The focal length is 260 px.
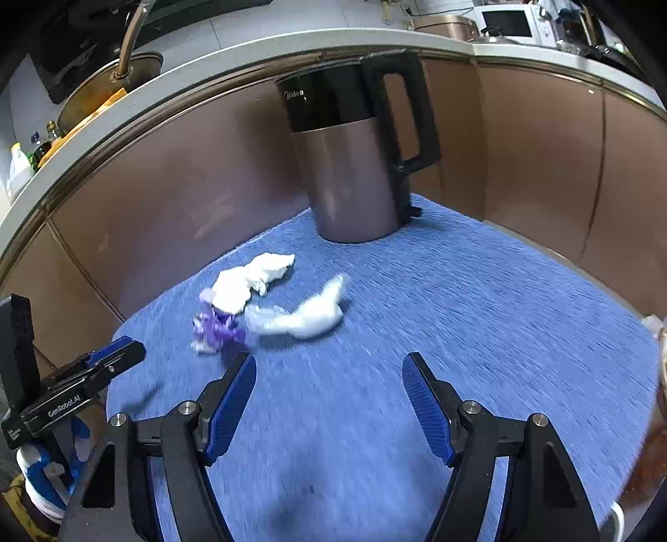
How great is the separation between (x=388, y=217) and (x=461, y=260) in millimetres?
114

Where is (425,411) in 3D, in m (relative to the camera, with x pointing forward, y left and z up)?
(0.085, -0.037, -0.047)

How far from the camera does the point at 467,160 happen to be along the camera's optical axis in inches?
26.81

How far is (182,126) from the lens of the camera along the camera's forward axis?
29.3 centimetres

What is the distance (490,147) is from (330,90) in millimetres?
789

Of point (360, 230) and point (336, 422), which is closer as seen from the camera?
point (336, 422)

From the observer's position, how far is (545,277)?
21.2 cm

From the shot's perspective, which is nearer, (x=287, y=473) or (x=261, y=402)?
(x=287, y=473)

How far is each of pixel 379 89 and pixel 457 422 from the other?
31.7 cm

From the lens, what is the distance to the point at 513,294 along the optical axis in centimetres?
21.4

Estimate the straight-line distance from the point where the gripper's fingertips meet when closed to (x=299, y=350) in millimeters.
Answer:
120

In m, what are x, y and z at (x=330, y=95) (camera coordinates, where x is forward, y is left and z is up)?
(0.226, -0.002, 0.216)

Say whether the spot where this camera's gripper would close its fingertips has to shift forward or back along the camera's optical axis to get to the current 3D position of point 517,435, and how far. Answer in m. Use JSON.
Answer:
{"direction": "back", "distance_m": 0.071}

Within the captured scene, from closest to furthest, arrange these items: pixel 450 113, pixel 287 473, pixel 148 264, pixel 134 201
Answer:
pixel 287 473 < pixel 134 201 < pixel 148 264 < pixel 450 113

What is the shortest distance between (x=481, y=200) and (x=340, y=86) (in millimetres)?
847

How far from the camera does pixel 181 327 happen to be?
31.8cm

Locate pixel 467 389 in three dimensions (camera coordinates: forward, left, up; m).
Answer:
(0.168, -0.108, -0.078)

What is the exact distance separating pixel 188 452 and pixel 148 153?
421 millimetres

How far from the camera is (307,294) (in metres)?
0.299

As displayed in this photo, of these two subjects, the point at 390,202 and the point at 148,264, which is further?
the point at 148,264

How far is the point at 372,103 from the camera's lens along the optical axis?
9.29 inches

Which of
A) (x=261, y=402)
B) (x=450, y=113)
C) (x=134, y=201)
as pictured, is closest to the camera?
(x=261, y=402)

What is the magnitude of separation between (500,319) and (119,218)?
1.747 ft

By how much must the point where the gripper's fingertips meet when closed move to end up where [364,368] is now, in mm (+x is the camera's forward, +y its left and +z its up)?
(81, -29, -31)

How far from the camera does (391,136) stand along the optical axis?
26.8 cm

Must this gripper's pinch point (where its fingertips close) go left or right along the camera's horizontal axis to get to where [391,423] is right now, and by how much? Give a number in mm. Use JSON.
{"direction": "right", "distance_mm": 46}

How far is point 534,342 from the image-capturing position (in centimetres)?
17.1
